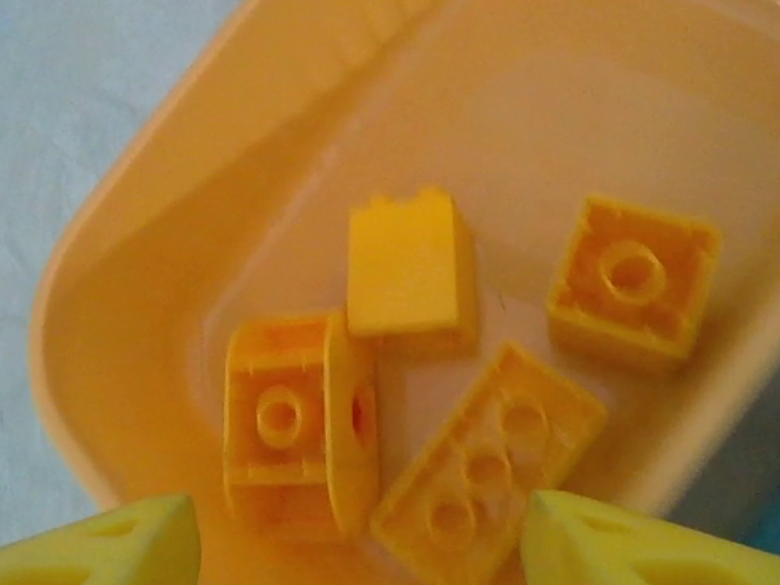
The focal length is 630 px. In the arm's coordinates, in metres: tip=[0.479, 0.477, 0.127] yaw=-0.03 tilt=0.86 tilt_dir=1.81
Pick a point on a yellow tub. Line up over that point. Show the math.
Yellow tub: at (520, 58)
Where the gripper would land: (446, 525)
Offset right in the picture ≈ 0.033 m
Offset up in the picture ≈ 0.153 m
Picture right, in the arm's axes = (cos(yaw), sin(yaw)) = (cos(-0.03), sin(-0.03)) = (1.000, -0.030)
Picture up, in the arm's axes = (-sin(yaw), cos(yaw)) = (0.030, 1.000)
Move = offset right × picture right + offset up × picture up = 0.033 × (1.000, -0.030) + 0.153 × (0.030, 1.000) = (0.038, 0.152) m
Goal = tip + move = (0.479, 0.477) + (0.038, 0.152) = (0.517, 0.629) m
Length of the move = √(0.038² + 0.152²) = 0.157 m
Lined up already (within 0.02 m)? 0.157 ≥ 0.02, so no
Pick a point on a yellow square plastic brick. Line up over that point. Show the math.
Yellow square plastic brick: at (301, 406)
Where the gripper would land: (446, 525)
Offset right in the picture ≈ -0.033 m
Offset up in the picture ≈ 0.030 m
Picture right, in the arm's axes = (cos(yaw), sin(yaw)) = (cos(-0.03), sin(-0.03)) = (1.000, -0.030)
Picture up, in the arm's axes = (-sin(yaw), cos(yaw)) = (0.030, 1.000)
Move = offset right × picture right + offset up × picture up = -0.033 × (1.000, -0.030) + 0.030 × (0.030, 1.000) = (-0.032, 0.031) m
Goal = tip + move = (0.479, 0.477) + (-0.032, 0.031) = (0.447, 0.508) m
Length of the move = √((-0.032)² + 0.031²) = 0.045 m
Lined up already (within 0.02 m)? 0.045 ≥ 0.02, so no
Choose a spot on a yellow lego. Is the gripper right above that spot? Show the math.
Yellow lego: at (523, 426)
Where the gripper would land: (446, 525)
Offset right in the picture ≈ 0.021 m
Offset up in the picture ≈ 0.025 m
Picture right, in the arm's axes = (cos(yaw), sin(yaw)) = (cos(-0.03), sin(-0.03)) = (1.000, -0.030)
Picture up, in the arm's axes = (-sin(yaw), cos(yaw)) = (0.030, 1.000)
Move = offset right × picture right + offset up × picture up = 0.021 × (1.000, -0.030) + 0.025 × (0.030, 1.000) = (0.022, 0.024) m
Goal = tip + move = (0.479, 0.477) + (0.022, 0.024) = (0.501, 0.501) m
Length of the move = √(0.022² + 0.024²) = 0.033 m
Lined up (within 0.02 m)? 0.033 ≥ 0.02, so no
